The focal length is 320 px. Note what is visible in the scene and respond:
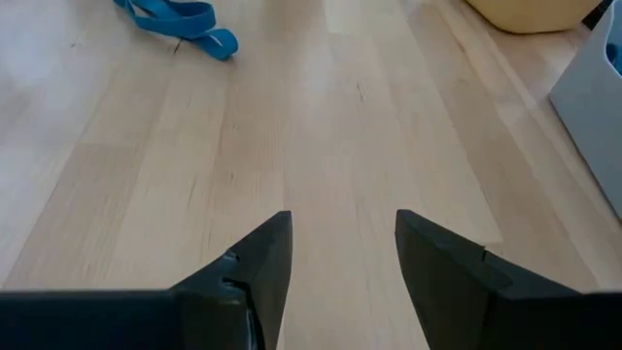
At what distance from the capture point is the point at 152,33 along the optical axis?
0.984 feet

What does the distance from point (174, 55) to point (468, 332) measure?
0.990 feet

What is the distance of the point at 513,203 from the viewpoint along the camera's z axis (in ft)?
0.72

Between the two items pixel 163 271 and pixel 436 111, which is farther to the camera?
pixel 436 111

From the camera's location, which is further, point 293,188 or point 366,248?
point 293,188

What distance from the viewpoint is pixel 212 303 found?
0.148ft

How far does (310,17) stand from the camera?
0.35 m

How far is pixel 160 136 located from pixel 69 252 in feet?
0.30

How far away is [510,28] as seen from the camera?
1.171 ft

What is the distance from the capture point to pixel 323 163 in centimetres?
22.4

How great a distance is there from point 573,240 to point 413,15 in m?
0.29

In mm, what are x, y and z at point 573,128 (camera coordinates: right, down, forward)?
(219, -39, 262)

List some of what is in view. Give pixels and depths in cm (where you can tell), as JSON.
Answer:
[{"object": "yellow basket", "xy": [531, 15], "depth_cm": 34.0}, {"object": "blue band", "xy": [180, 19]}]

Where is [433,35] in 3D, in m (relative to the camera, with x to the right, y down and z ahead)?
(0.135, -0.155, 0.348)

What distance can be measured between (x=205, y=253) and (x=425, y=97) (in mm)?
221

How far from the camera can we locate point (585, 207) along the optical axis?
0.733ft

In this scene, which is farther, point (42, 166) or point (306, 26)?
point (306, 26)

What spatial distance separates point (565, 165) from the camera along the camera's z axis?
24.7cm
